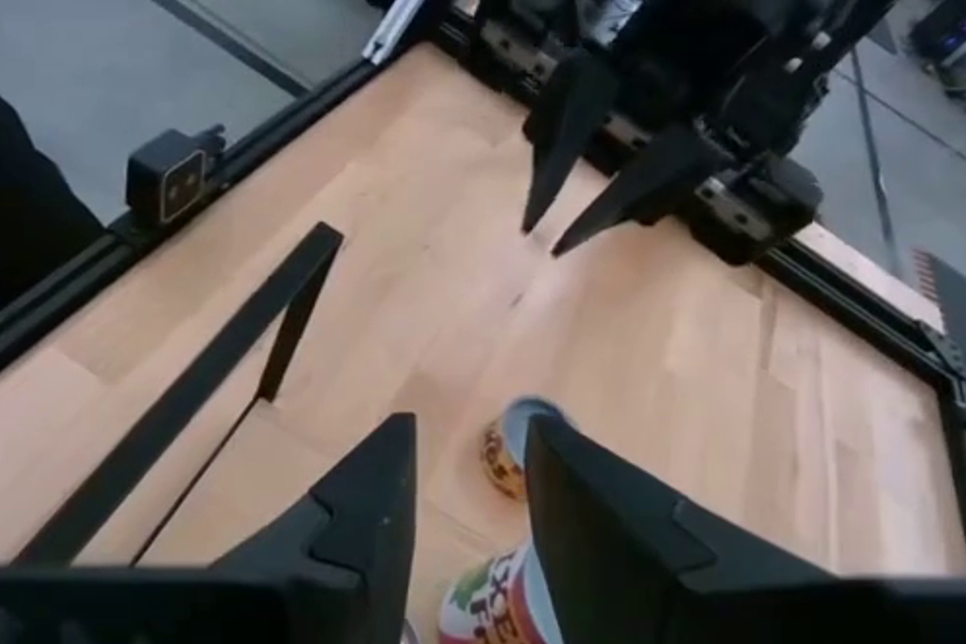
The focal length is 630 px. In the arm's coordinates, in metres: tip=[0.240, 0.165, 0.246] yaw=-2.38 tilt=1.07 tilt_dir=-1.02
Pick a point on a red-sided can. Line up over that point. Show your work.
Red-sided can: at (500, 639)
Where the gripper would land: below the image
Offset right in the image ~ 0.090 m
Offset up in the image ~ 0.013 m
Image right, in the arm's axes = (cos(yaw), sin(yaw)) = (cos(-2.38), sin(-2.38)) = (-0.724, -0.690)
Image up, in the arm's axes = (-sin(yaw), cos(yaw)) = (0.690, -0.724)
Move = offset right * image right + offset up * image up = 0.090 * (-0.724, -0.690) + 0.013 * (0.690, -0.724) = (-0.056, -0.072) m
Goal = tip + move = (0.240, 0.165) + (-0.056, -0.072) = (0.184, 0.093) m
Length of the move = sqrt((-0.056)**2 + (-0.072)**2) = 0.091 m
Lined up before moving (within 0.02 m)? 0.091 >= 0.02, so no
